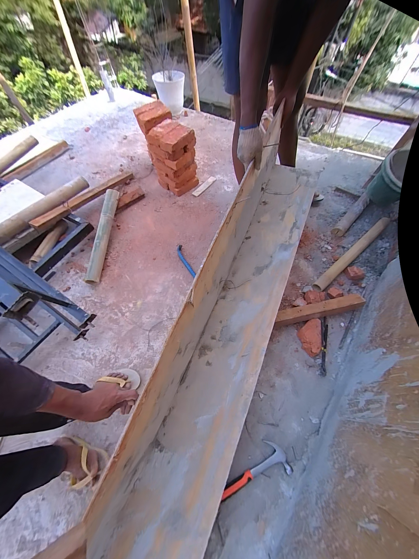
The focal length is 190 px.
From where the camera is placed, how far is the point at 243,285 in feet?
2.624

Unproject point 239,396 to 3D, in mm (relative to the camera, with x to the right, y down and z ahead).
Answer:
(104, 398, 641)

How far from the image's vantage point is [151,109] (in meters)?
1.096

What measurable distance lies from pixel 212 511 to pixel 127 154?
6.826 ft

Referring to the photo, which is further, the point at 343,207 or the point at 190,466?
the point at 343,207

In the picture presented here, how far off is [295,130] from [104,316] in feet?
5.091

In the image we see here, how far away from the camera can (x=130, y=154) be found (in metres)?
1.532

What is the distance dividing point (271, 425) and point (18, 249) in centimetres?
146.4

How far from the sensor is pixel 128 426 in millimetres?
398

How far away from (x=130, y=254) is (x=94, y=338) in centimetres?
48.6

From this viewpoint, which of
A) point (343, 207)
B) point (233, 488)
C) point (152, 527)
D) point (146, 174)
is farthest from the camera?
point (146, 174)

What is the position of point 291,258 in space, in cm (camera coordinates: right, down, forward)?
(35.3, -9.1, 81.0)

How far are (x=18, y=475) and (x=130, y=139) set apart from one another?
77.32 inches

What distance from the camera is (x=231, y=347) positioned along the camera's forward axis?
0.709 m

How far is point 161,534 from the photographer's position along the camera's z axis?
0.529 meters

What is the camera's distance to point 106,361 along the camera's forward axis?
84.1 centimetres

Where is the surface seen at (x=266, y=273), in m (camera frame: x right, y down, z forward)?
(0.243, -0.028, 0.804)

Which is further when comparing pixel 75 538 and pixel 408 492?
pixel 408 492

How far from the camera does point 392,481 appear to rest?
35.5 cm

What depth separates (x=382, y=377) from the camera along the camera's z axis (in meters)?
0.513

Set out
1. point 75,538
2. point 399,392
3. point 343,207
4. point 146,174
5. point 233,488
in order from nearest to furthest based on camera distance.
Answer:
point 75,538
point 399,392
point 233,488
point 343,207
point 146,174

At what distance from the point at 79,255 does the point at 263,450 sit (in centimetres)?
127.1
